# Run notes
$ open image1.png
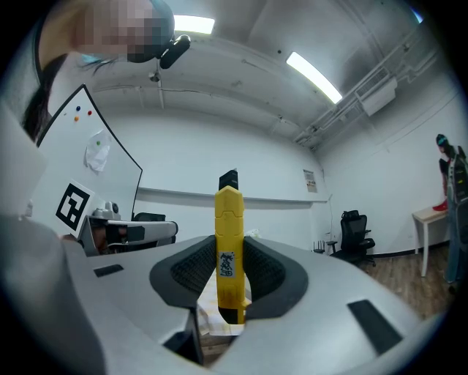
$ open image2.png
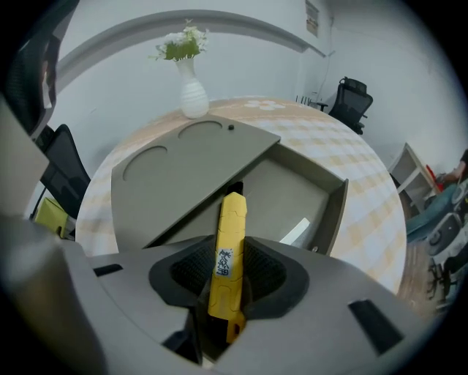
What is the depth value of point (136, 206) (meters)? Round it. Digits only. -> 0.1
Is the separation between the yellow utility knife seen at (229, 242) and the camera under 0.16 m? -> yes
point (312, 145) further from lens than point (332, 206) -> yes
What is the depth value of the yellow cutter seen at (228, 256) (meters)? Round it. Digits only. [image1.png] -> 0.1
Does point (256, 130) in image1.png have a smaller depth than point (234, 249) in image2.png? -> no
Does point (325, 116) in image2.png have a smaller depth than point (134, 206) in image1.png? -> yes
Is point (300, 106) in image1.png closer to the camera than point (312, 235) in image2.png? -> no
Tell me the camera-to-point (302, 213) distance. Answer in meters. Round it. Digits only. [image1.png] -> 2.1
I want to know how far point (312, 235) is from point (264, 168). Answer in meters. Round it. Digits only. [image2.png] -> 0.1
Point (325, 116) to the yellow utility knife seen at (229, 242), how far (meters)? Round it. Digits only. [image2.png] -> 0.6
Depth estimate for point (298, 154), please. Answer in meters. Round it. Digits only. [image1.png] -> 2.5
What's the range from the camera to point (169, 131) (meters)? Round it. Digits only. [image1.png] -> 1.6
